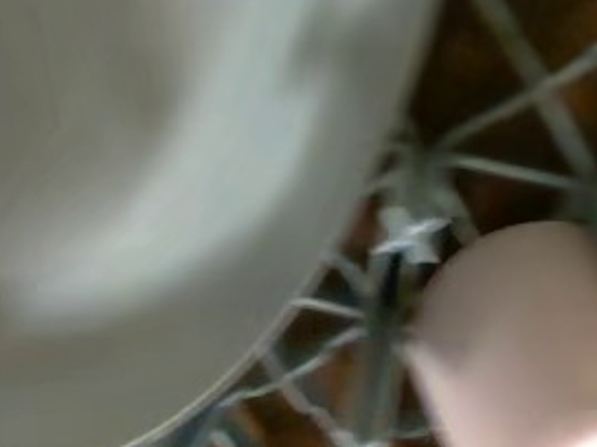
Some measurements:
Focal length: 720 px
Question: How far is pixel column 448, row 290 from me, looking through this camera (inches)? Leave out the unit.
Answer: 7.9

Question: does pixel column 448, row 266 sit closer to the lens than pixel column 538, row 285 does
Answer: No.

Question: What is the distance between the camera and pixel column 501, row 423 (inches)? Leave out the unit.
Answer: 5.8

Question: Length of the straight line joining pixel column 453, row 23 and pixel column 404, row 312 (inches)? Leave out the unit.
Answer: 3.4

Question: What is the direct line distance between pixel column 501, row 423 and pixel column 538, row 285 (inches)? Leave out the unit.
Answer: 1.5

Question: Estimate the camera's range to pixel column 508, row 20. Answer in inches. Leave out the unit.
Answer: 7.9

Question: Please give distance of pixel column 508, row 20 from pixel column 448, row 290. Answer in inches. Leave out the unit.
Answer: 3.1

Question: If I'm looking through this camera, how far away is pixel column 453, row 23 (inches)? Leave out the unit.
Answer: 8.1

